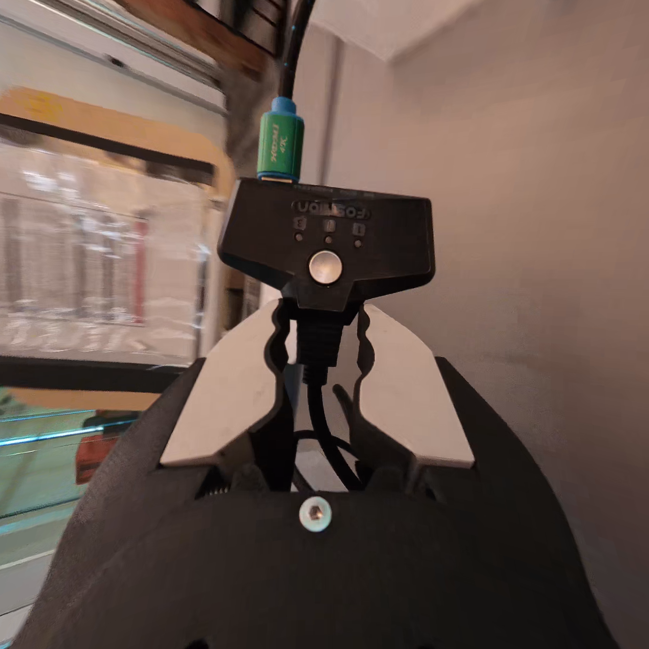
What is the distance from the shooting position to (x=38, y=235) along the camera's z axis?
287mm

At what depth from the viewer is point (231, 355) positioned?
94 mm

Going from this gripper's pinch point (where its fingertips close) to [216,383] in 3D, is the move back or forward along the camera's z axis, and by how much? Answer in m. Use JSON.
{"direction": "back", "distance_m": 0.061}

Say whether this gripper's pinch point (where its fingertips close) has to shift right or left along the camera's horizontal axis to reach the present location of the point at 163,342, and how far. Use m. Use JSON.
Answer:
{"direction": "left", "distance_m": 0.200}

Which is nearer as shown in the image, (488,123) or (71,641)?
(71,641)

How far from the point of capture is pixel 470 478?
5.9cm

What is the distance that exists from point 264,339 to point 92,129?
353 millimetres

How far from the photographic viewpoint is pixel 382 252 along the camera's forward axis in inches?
4.68

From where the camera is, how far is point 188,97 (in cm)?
319.8

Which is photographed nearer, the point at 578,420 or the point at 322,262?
the point at 322,262

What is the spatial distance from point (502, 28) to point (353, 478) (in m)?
0.317

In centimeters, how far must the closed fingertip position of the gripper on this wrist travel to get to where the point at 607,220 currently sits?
16.7

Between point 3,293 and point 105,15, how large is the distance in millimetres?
4695

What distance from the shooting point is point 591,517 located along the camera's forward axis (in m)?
0.155

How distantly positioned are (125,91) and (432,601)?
4.400m

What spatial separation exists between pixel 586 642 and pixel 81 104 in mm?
461

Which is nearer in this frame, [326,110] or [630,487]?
[630,487]

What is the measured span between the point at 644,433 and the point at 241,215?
226mm

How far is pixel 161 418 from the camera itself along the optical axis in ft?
0.236

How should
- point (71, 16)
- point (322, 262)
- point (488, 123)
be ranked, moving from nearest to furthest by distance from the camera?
1. point (322, 262)
2. point (488, 123)
3. point (71, 16)

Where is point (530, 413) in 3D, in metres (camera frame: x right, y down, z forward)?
(0.136, 0.059, 0.180)

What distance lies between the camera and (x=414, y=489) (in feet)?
0.213

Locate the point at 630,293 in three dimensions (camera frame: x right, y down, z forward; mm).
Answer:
(163, -16, 145)

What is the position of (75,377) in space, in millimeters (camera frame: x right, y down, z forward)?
(-297, 63, 325)

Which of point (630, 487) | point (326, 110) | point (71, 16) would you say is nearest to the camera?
point (630, 487)

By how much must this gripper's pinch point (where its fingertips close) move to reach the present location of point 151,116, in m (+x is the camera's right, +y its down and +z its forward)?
(-1.955, -2.344, 2.935)

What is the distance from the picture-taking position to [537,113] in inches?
7.08
